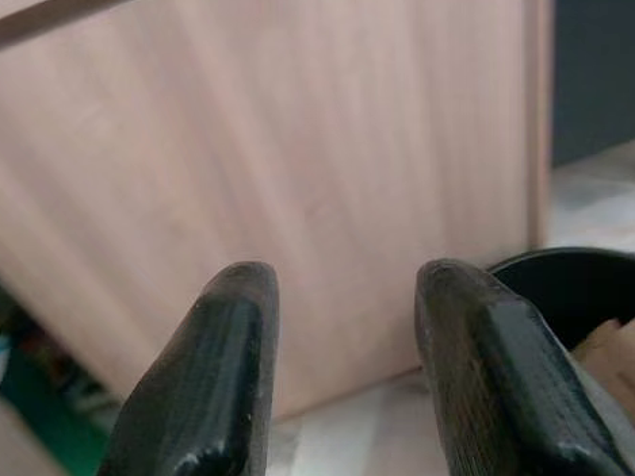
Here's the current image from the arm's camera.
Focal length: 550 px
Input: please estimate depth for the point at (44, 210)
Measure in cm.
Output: Maybe 53.2 cm.
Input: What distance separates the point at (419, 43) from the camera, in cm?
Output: The depth is 50.9 cm.
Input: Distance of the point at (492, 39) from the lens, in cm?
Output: About 52.2 cm.
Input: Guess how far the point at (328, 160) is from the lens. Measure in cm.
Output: It's 56.8 cm away.
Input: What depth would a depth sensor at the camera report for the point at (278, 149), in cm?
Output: Maybe 54.6 cm.
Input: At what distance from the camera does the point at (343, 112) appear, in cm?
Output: The depth is 53.6 cm.
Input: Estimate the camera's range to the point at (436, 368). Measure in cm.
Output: I'd estimate 9.0 cm.
